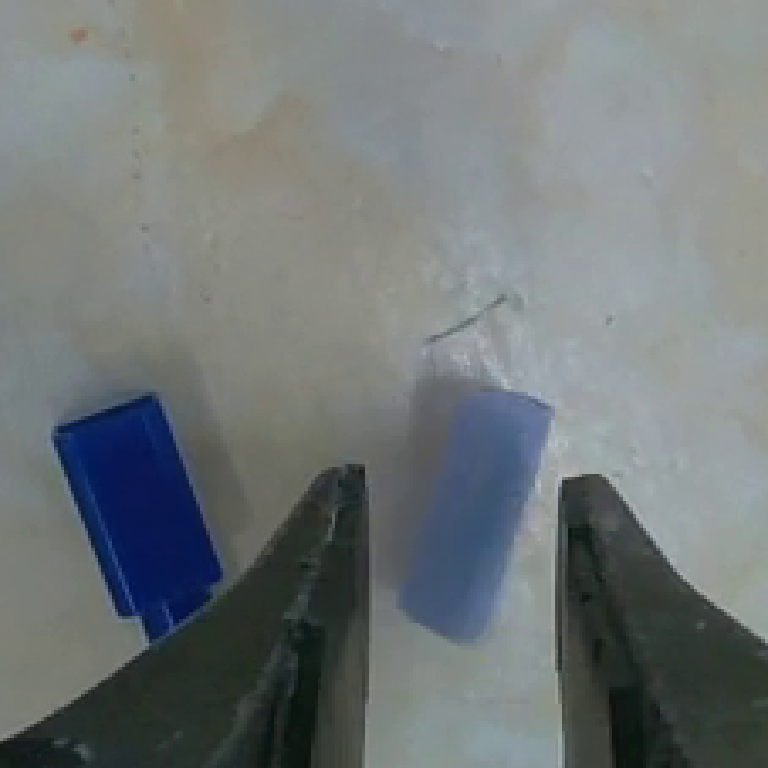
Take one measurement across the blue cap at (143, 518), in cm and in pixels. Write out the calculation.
Actual size: about 1.2 cm
Endpoints: (91, 538), (193, 500)
Size in pixels = sqrt((193 - 91)^2 + (538 - 500)^2) = 109 px
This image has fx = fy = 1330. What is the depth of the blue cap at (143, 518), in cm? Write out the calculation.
Depth = focal length * actual size / size in pixels = 1330 * 1.2 / 109 = 14.6 cm
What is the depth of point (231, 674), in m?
0.090
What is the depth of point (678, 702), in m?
0.084
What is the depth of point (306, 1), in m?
0.166
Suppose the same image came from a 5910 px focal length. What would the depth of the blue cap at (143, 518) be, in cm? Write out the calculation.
Depth = focal length * actual size / size in pixels = 5910 * 1.2 / 109 = 65.1 cm
